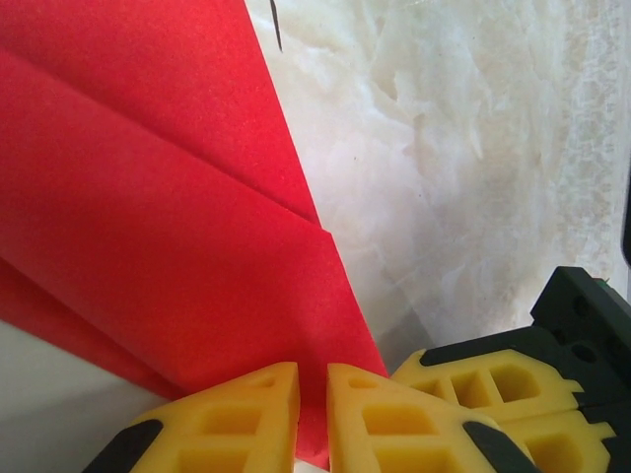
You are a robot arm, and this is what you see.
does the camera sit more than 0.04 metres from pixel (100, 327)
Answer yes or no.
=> Yes
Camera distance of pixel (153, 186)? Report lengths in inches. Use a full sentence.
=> In this image, the depth of pixel (153, 186) is roughly 2.6 inches.
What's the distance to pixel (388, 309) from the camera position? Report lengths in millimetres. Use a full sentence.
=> Measured from the camera, pixel (388, 309) is 131 millimetres away.
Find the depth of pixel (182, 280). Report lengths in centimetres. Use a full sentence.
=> From the lens, pixel (182, 280) is about 7.2 centimetres away.
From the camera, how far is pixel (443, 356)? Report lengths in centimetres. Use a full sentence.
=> The depth of pixel (443, 356) is 10.7 centimetres.
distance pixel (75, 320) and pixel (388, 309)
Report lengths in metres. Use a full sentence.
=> In the real scene, pixel (75, 320) and pixel (388, 309) are separated by 0.094 metres, point to point.
